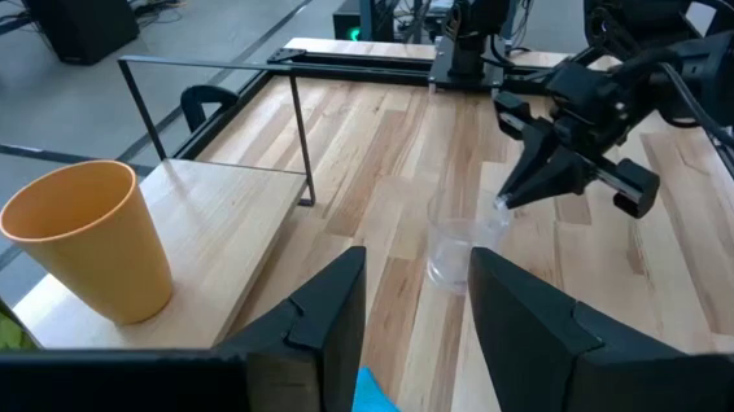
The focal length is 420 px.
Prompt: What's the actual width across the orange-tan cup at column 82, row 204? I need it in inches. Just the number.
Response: 3.2

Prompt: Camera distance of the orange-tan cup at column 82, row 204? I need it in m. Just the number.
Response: 0.329

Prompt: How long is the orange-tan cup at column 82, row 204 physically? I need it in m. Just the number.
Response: 0.131

